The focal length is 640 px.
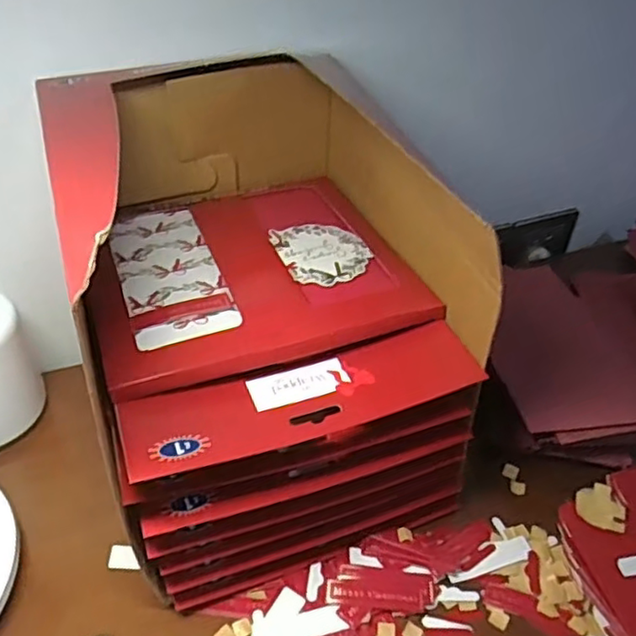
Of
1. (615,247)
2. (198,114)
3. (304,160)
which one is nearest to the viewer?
(198,114)

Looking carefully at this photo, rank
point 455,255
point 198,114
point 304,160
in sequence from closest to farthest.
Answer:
point 455,255 < point 198,114 < point 304,160

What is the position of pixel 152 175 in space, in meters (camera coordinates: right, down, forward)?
(-0.116, -0.100, 0.447)

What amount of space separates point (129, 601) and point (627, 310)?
0.506 metres

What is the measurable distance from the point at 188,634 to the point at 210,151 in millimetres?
322

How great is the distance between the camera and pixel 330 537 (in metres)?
0.400

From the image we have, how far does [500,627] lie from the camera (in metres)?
0.375

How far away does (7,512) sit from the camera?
392 millimetres

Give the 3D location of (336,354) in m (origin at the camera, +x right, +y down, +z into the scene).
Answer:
(0.011, 0.021, 0.364)

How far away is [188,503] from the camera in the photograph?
331mm

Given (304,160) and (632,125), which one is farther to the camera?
(632,125)

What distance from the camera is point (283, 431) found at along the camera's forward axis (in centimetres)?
32.1

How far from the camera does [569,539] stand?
0.394m

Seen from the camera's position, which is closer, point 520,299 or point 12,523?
point 12,523

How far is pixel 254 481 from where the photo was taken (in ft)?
1.132

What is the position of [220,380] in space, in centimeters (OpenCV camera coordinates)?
(-5.3, 3.4, 34.4)

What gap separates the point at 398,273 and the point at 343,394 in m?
0.093

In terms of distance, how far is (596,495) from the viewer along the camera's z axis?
416 millimetres

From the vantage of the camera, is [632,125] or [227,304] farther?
[632,125]

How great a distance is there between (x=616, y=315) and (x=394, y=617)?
38.9 centimetres

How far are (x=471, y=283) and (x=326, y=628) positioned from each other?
0.699 feet

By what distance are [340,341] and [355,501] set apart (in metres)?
0.106

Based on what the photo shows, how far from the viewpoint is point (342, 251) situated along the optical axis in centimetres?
40.9
